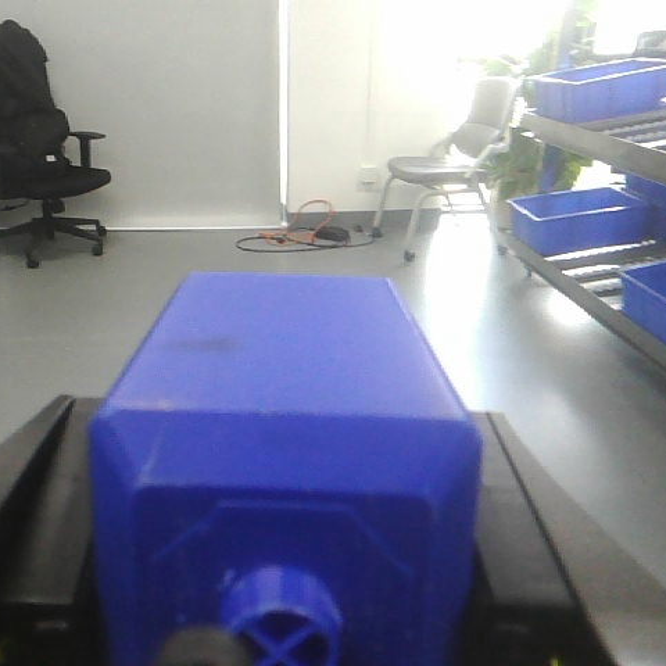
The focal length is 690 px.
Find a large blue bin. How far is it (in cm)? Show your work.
Pixel: (286, 437)
Edge pixels: (92, 469), (477, 469)
Size in the image = 477 - 92 = 385 px
Actual size ~ 4.2 cm
Distance = focal length * actual size / size in the image = 690 * 4.2 / 385 = 7.5 cm
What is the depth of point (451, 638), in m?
0.076
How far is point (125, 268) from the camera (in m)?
3.181
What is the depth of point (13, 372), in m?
2.305
